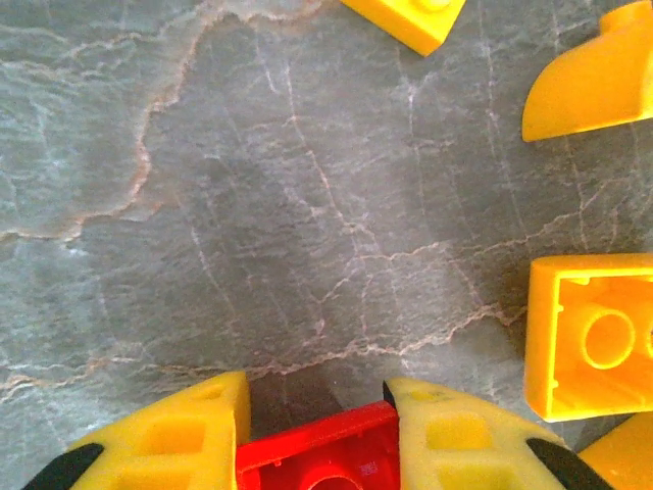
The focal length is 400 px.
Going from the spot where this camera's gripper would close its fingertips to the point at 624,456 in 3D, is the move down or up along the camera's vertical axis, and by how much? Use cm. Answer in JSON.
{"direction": "down", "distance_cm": 2.0}

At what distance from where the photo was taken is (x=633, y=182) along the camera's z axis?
0.10 m

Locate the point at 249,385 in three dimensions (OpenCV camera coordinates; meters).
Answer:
(-0.017, 0.033, 0.094)

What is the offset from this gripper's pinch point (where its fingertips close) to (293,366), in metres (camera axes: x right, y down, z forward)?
(-0.008, -0.006, 0.002)

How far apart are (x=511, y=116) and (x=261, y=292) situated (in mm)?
73

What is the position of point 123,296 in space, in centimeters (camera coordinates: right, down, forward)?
(-4.3, 1.1, 8.7)

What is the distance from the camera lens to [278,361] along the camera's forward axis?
0.311 feet

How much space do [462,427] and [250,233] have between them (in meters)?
0.06

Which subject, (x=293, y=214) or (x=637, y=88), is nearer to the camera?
(x=637, y=88)

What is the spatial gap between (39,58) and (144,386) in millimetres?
72

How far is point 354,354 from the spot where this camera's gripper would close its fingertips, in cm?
1.1

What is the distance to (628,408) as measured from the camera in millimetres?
86

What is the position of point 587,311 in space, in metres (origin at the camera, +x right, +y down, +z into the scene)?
(0.057, 0.014, 0.085)

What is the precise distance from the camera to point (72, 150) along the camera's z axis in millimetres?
82

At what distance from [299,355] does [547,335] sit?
5.4cm

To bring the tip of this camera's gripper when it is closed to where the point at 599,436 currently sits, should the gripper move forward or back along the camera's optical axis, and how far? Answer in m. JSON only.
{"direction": "forward", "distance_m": 0.018}

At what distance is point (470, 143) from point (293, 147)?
0.04 m

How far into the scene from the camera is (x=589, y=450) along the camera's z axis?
0.11 m

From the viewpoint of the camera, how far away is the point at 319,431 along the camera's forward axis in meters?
0.08

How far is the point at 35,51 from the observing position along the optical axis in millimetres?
79

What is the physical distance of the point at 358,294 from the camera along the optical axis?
0.10 m

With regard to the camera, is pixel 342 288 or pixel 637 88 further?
pixel 342 288

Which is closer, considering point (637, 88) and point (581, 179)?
point (637, 88)

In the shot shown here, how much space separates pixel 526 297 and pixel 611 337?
2.0cm

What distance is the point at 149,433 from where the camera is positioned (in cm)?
6.5
